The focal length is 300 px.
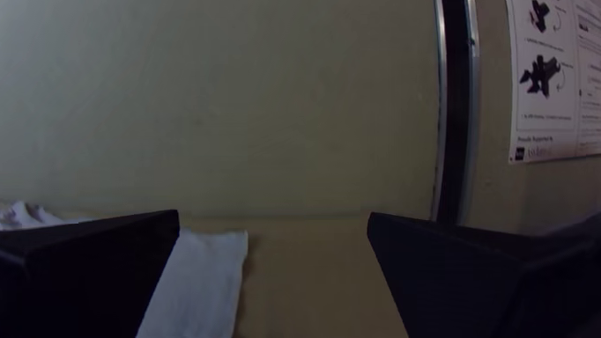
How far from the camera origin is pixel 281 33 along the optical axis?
0.520 m

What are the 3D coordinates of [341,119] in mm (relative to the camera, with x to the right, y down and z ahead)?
(78, -93, 566)

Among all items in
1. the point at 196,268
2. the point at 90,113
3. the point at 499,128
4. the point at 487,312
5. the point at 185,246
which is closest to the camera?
the point at 487,312

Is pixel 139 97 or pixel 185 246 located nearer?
pixel 185 246

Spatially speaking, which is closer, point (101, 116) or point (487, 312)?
point (487, 312)

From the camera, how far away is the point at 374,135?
1.902ft

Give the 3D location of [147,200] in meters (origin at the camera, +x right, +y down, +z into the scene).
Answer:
(-0.309, 0.069, 0.561)

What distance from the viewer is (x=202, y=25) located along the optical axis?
19.69 inches

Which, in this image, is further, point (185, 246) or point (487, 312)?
point (185, 246)

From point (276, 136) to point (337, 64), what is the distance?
0.589ft

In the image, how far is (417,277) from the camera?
7.7cm

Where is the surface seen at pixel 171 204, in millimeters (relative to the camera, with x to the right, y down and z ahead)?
(-257, 75, 567)

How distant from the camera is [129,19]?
0.478 metres

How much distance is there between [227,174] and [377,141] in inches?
11.71

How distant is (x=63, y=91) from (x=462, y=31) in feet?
2.887

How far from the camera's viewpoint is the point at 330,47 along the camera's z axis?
21.03 inches

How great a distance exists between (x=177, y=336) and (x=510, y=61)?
810 mm

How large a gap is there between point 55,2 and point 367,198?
828 mm

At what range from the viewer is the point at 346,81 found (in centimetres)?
55.1

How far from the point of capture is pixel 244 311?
31.6cm

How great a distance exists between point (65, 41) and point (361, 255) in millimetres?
720

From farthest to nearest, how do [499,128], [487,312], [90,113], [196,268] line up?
[499,128], [90,113], [196,268], [487,312]

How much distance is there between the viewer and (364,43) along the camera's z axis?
539 mm
